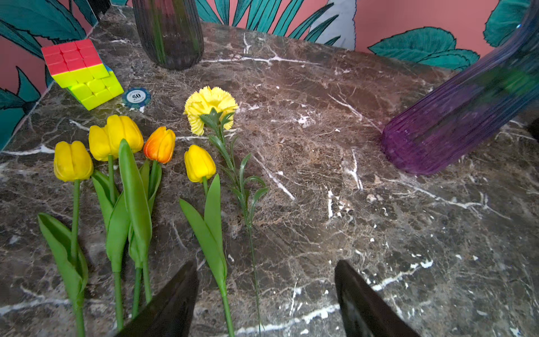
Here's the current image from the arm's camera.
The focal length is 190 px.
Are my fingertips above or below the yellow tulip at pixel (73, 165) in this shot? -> below
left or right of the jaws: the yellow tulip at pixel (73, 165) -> left
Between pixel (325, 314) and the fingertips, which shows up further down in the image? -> pixel (325, 314)
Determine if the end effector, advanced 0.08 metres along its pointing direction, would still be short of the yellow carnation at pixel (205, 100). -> yep
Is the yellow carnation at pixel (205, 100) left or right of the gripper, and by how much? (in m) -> left: 0.079
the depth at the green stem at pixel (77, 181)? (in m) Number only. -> 0.213
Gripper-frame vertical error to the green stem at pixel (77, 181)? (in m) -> down: 0.026
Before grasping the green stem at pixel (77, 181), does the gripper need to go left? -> yep
